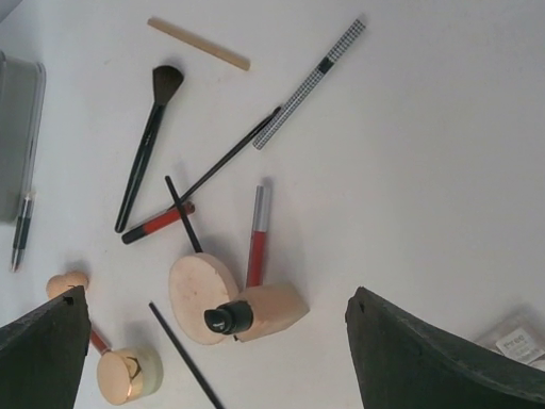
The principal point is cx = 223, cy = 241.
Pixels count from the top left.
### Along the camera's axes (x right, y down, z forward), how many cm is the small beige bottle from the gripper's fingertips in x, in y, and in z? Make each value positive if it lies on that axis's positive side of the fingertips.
(3.6, 3.2, 20.2)

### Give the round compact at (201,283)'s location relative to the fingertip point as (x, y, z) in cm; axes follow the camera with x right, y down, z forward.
(-1.8, 2.2, 27.8)

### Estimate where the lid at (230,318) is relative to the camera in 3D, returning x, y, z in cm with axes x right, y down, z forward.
(0.5, 5.4, 32.3)

